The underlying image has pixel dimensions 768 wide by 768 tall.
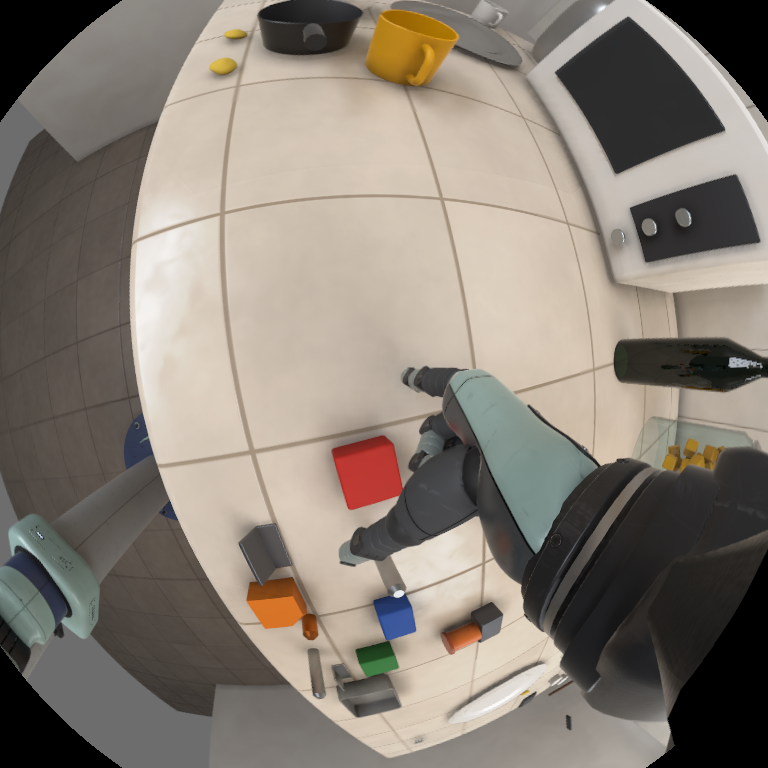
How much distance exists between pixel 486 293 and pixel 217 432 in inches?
11.45

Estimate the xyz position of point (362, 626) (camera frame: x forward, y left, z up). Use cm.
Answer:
(26.1, 2.7, -30.8)

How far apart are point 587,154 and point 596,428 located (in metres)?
0.46

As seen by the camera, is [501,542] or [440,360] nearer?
[501,542]

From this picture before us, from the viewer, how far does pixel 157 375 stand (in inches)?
7.52

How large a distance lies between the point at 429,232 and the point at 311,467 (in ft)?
0.82

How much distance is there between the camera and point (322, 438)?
0.23 metres

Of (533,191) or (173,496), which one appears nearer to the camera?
(173,496)

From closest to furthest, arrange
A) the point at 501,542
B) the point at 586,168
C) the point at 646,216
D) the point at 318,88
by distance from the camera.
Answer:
the point at 501,542
the point at 318,88
the point at 646,216
the point at 586,168

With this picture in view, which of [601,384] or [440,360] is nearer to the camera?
[440,360]

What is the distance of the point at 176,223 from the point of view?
182 mm

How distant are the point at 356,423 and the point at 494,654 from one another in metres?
0.58

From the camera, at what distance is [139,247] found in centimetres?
17.3

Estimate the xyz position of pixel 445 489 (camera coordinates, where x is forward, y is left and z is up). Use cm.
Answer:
(9.2, -2.2, -3.7)

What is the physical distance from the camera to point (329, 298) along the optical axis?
0.748 ft

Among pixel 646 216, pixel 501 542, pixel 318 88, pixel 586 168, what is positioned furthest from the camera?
pixel 586 168

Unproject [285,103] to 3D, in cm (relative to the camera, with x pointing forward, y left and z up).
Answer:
(19.2, 11.4, 32.3)

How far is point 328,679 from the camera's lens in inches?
10.08

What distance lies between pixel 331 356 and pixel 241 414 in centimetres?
9.2

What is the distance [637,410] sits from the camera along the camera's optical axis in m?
0.38

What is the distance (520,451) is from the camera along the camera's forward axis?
2.98 inches

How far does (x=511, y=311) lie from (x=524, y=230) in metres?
0.12

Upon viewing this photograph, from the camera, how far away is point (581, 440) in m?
0.33
